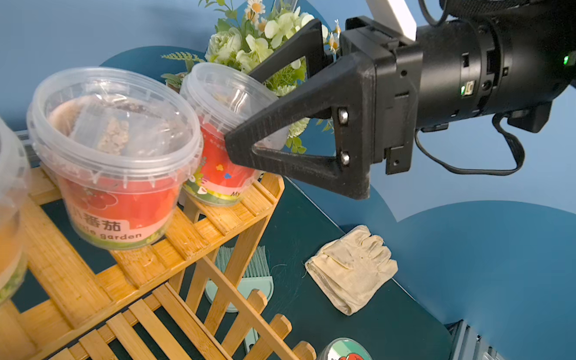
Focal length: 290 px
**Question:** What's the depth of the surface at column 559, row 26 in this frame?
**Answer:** 6.1 in.

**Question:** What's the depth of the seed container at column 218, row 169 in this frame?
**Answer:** 7.4 in.

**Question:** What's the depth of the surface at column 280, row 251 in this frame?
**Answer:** 22.0 in.

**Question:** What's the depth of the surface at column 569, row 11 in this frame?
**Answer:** 6.1 in.

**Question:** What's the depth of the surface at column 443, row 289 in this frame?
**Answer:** 24.9 in.

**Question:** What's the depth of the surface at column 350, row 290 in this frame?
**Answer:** 21.8 in.

